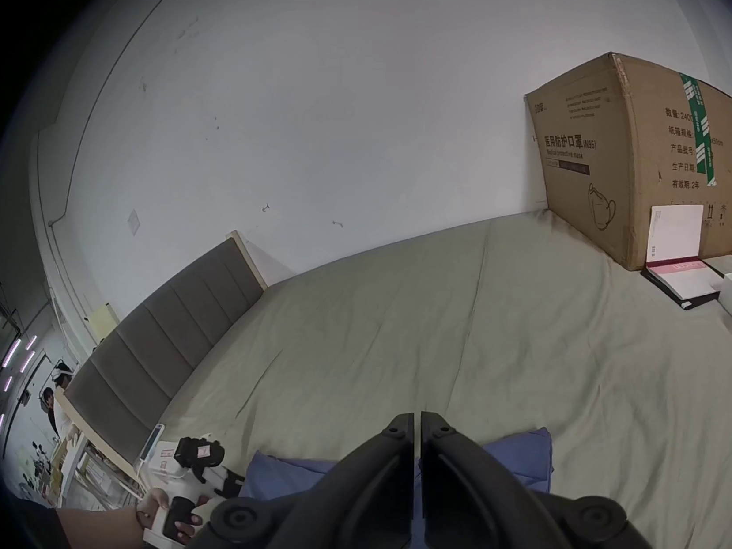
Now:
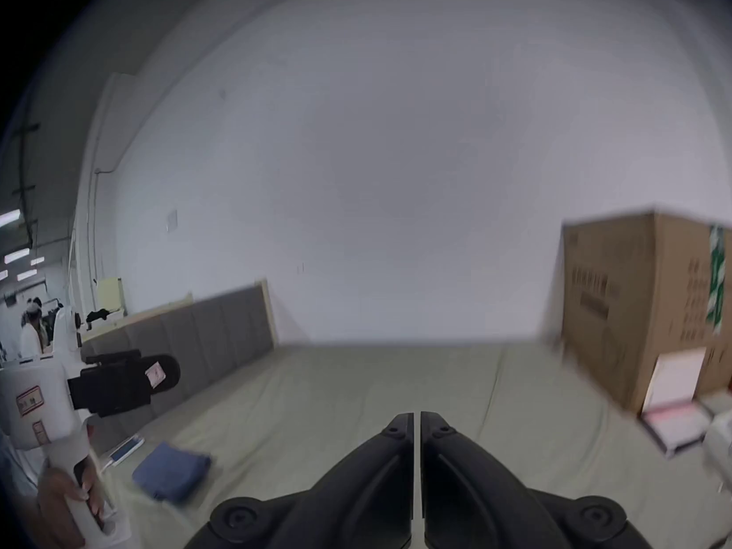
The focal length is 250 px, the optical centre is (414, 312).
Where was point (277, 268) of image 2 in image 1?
[243, 216]
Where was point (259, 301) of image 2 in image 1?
[236, 253]
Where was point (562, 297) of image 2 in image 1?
[540, 169]
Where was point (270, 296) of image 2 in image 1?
[245, 245]
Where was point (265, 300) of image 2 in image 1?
[241, 250]
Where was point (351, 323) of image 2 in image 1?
[329, 243]
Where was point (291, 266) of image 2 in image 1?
[256, 209]
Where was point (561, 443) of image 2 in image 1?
[563, 304]
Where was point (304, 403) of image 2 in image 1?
[297, 329]
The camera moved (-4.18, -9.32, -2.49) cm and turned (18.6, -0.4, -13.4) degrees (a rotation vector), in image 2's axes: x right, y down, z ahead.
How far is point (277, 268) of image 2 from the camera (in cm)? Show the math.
Same point in image 1: (243, 216)
Lens distortion: too large to triangulate
Depth ≈ 122.9 cm
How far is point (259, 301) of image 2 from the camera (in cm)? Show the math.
Same point in image 1: (236, 253)
Lens distortion: too large to triangulate
Depth ≈ 120.2 cm
